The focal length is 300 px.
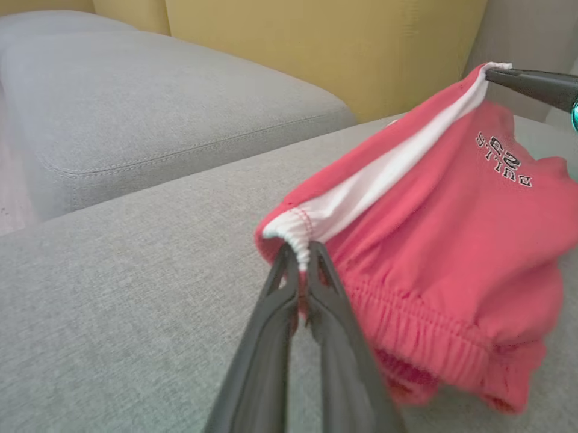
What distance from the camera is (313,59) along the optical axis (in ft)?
2.321

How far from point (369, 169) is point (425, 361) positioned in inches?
3.27

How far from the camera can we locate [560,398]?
11.8 centimetres

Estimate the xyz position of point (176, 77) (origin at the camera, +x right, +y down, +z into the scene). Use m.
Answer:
(-0.209, -0.257, 0.560)

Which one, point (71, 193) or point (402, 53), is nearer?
point (71, 193)

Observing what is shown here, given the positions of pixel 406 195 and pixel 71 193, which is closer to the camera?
pixel 406 195

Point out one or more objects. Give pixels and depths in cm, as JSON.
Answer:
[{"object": "shorts", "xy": [447, 253], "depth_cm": 12.7}]

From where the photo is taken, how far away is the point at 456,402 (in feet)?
0.386

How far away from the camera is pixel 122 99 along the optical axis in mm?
479

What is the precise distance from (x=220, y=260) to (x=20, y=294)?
109mm

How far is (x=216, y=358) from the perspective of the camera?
130mm

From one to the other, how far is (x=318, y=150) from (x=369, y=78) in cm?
39.2

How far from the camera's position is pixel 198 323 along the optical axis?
5.68 inches

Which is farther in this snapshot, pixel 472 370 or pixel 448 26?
pixel 448 26

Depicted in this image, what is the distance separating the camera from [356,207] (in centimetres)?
12.5

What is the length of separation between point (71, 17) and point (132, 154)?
1634mm

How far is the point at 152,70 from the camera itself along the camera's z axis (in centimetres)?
60.5

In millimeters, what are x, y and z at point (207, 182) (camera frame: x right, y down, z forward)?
(-71, -30, 263)
